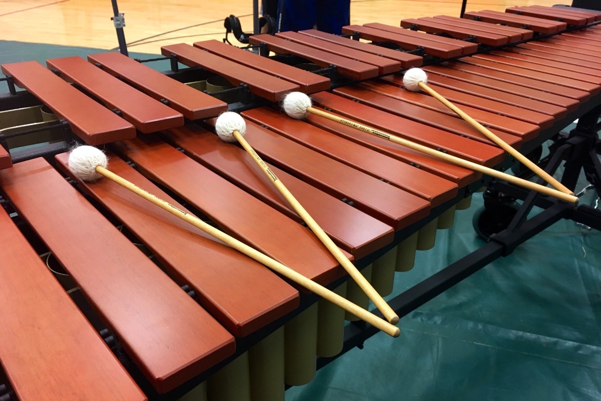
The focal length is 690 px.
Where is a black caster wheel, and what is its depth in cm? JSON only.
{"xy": [493, 219], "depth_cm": 159.9}
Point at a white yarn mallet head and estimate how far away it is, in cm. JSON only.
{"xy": [86, 162], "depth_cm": 77.8}
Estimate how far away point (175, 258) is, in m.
0.69
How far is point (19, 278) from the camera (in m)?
0.65
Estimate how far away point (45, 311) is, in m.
0.62
